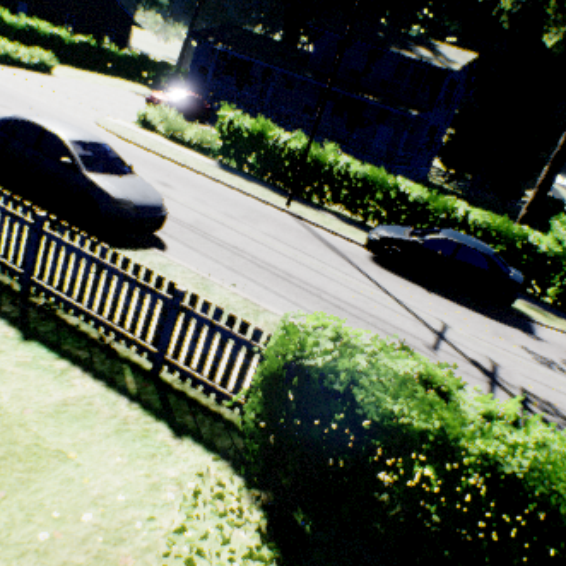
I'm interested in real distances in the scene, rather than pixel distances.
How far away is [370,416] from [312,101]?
39472 mm

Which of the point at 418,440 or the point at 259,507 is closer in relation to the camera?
the point at 418,440

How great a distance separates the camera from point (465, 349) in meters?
12.7

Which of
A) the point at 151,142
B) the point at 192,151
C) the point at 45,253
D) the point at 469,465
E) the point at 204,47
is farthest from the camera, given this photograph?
the point at 204,47

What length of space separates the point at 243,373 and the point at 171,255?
5.52m

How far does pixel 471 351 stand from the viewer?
12.7 meters

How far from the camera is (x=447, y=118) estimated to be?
4517 centimetres

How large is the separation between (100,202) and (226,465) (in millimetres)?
6832

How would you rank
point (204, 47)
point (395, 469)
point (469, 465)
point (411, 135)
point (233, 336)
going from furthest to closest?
1. point (204, 47)
2. point (411, 135)
3. point (233, 336)
4. point (395, 469)
5. point (469, 465)

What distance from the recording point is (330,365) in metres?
5.71

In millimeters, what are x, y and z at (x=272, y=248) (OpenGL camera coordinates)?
(-274, 951, -14869)

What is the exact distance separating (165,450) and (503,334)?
11.4 meters

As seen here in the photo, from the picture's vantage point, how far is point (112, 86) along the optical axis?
128ft

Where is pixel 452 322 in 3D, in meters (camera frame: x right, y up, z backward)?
(4.41, -1.00, -14.26)

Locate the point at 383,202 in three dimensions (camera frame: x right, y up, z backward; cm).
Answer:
(407, 327, -2202)

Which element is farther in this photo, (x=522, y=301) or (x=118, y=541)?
(x=522, y=301)

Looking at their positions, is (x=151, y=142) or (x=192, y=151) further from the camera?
(x=192, y=151)

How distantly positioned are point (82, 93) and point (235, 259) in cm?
2267

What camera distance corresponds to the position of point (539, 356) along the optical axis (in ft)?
46.2

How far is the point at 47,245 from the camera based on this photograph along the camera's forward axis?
26.0 ft

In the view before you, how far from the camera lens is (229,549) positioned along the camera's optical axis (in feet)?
16.8

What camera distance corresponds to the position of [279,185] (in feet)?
79.0

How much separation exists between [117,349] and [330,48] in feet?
126
